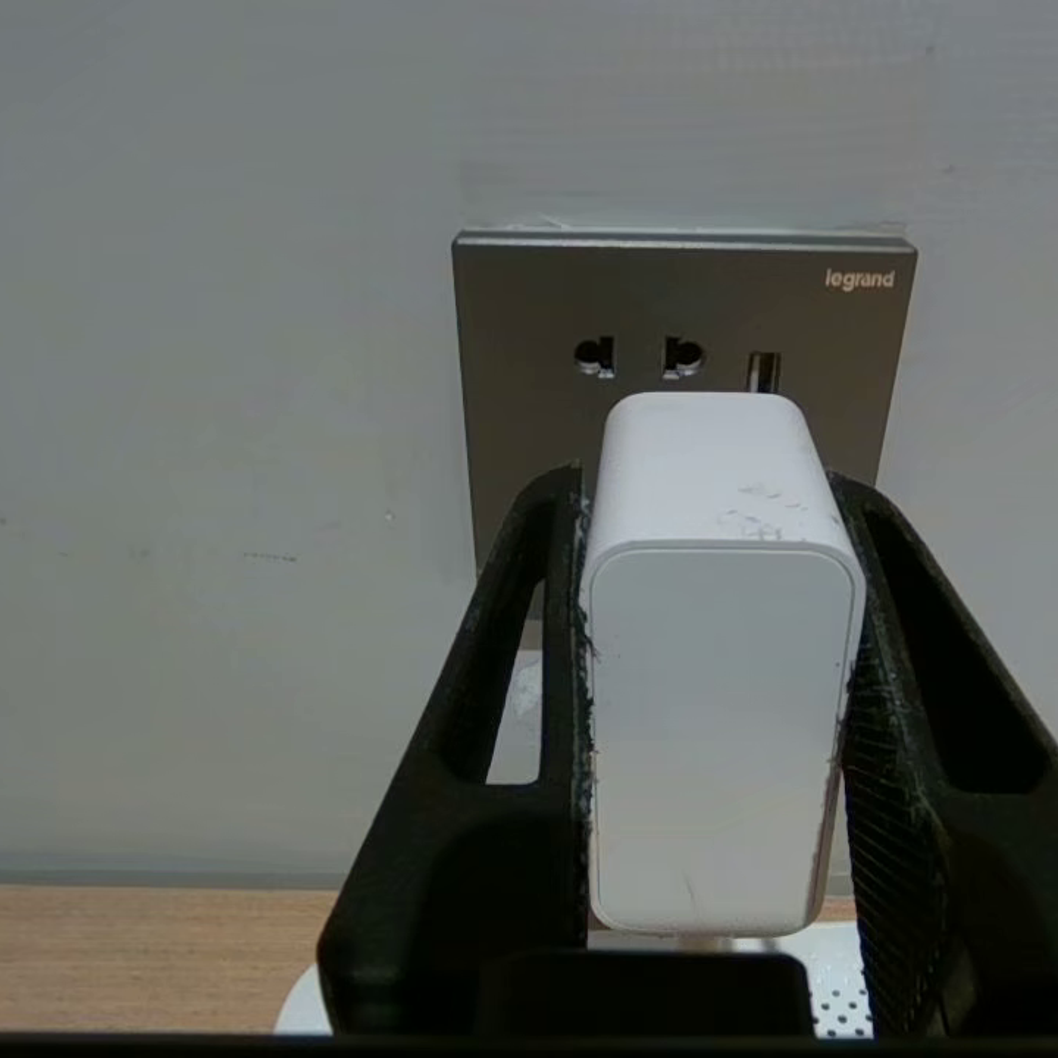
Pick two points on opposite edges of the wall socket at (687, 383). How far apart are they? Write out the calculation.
True size ≈ 8.0 cm
Edges: (463, 397), (897, 370)
Size in pixels = √((897 - 463)² + (397 - 370)²) = 435 px
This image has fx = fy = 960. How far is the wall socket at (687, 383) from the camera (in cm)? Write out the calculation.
Distance from the camera = focal length × true size / size in pixels = 960 × 8.0 / 435 = 17.7 cm
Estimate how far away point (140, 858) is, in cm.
25.0
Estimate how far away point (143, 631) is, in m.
0.208
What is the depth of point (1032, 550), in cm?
20.4
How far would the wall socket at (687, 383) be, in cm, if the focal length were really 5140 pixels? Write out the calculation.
Distance from the camera = focal length × true size / size in pixels = 5140 × 8.0 / 435 = 94.5 cm
